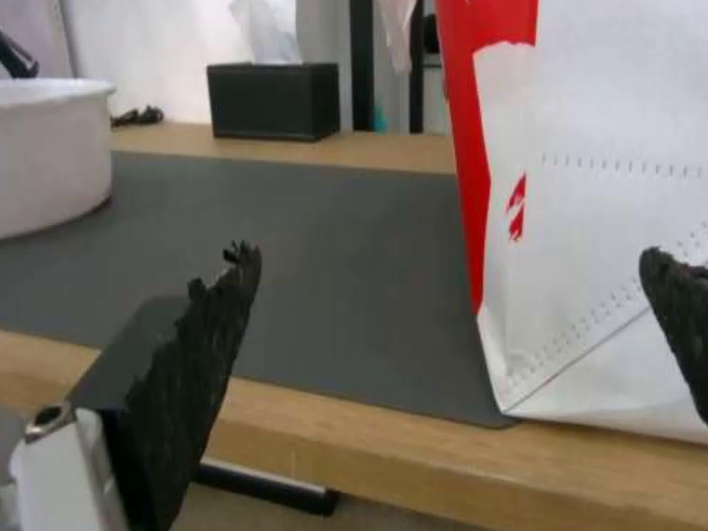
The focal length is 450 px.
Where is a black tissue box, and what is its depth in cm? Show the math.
Pixel: (260, 100)
Edges: (210, 101), (338, 102)
Span in pixels = sqrt((338 - 210)^2 + (102 - 101)^2) = 128 px
Actual span ≈ 22.9 cm
Depth = focal length * actual span / span in pixels = 450 * 22.9 / 128 = 80.5 cm
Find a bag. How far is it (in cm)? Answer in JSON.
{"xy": [653, 82], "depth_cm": 19.1}
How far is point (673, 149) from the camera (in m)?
0.196
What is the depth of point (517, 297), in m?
0.235
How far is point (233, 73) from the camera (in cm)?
78.6
